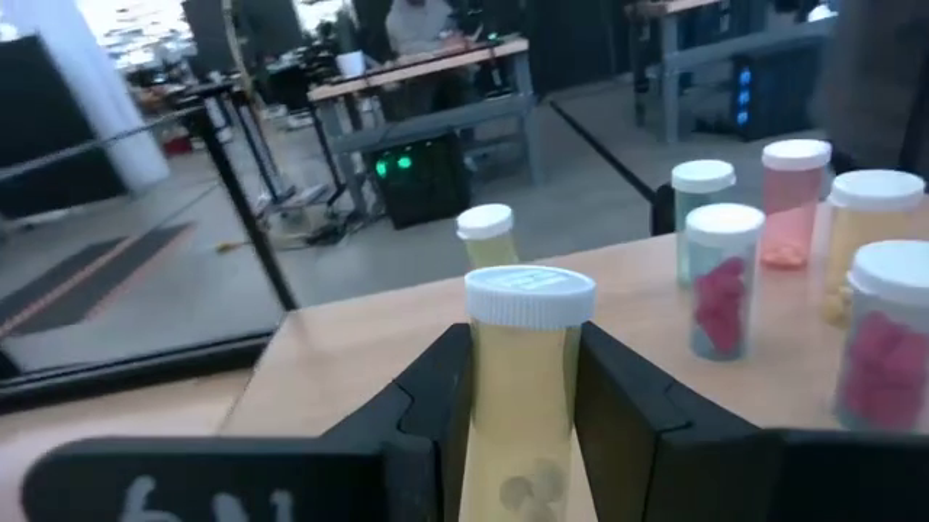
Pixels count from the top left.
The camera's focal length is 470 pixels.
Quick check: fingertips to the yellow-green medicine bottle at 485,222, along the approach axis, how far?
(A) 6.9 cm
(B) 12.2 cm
B
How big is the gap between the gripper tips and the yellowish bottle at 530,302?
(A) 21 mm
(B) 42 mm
A
